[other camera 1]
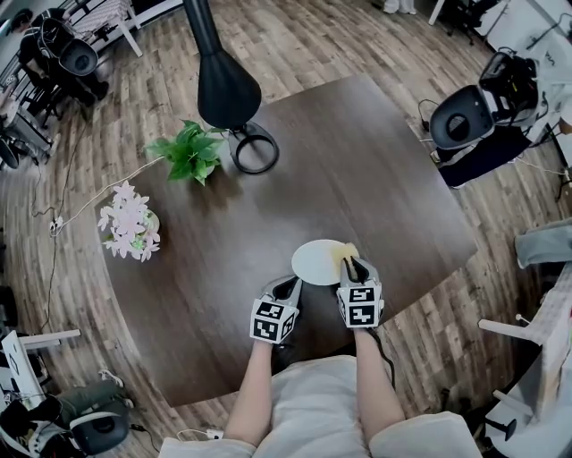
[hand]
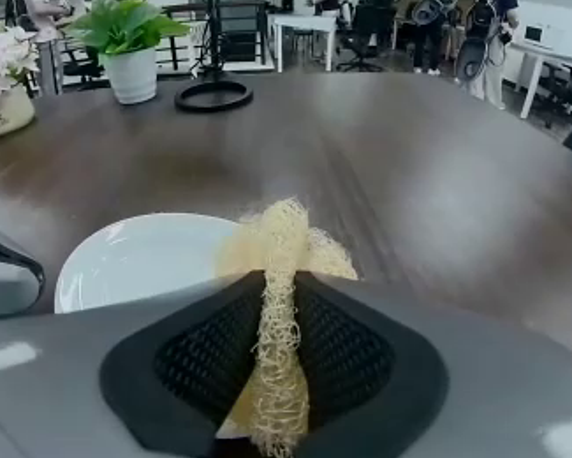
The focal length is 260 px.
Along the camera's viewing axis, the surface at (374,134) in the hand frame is 32 centimeters out.
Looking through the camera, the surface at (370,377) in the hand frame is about 8 centimeters away.
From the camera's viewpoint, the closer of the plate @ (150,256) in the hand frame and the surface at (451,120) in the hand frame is the plate @ (150,256) in the hand frame.
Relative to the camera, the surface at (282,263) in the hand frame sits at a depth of 12 centimeters.
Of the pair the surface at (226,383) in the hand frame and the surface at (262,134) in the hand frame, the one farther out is the surface at (262,134) in the hand frame.
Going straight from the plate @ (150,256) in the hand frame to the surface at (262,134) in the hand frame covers 21 centimeters.
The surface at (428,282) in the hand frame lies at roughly 17 centimeters from the camera.
